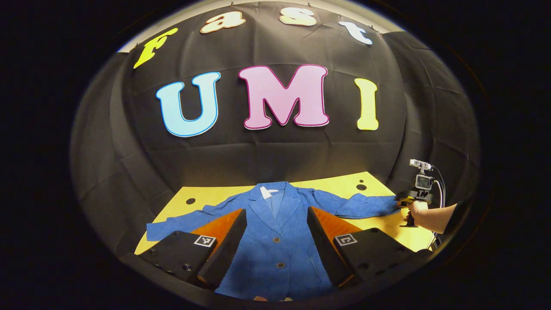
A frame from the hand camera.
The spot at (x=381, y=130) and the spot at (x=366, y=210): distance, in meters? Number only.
0.477

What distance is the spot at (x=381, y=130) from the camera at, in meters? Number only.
0.561

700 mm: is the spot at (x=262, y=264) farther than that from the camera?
No.

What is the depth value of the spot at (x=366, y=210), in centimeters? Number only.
42.6

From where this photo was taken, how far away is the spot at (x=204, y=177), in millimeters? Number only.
666

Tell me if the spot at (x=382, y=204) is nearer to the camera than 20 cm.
No.

